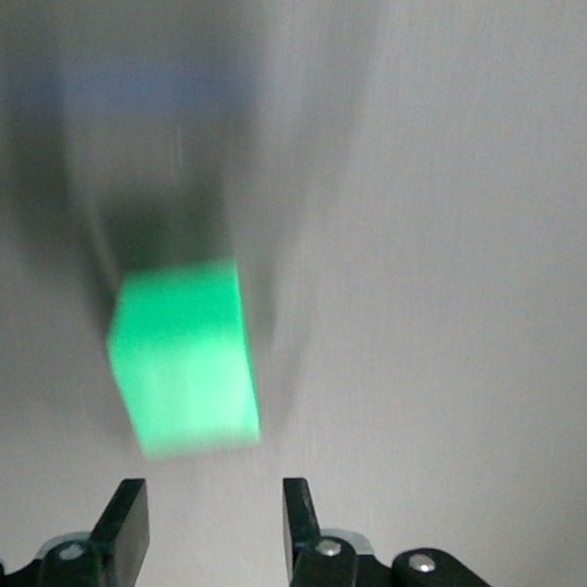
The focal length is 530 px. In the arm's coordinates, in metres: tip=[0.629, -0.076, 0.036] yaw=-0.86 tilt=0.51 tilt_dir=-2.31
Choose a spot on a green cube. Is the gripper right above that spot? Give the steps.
Green cube: at (180, 356)
Going straight down, the gripper lands at: (213, 441)
Offset right in the image ≈ -0.004 m
Offset up in the image ≈ 0.067 m
Image right, in the arm's axes = (cos(yaw), sin(yaw)) = (cos(-0.86), sin(-0.86)) = (0.652, -0.758)
Image up, in the arm's axes = (-sin(yaw), cos(yaw)) = (0.758, 0.652)
Move = offset right * image right + offset up * image up = -0.004 * (0.652, -0.758) + 0.067 * (0.758, 0.652) = (0.048, 0.047) m
New position = tip + move = (0.629, -0.076) + (0.048, 0.047) = (0.677, -0.029) m
Length of the move = sqrt(0.048^2 + 0.047^2) = 0.067 m
Lined up (within 0.02 m)? 0.067 >= 0.02, so no
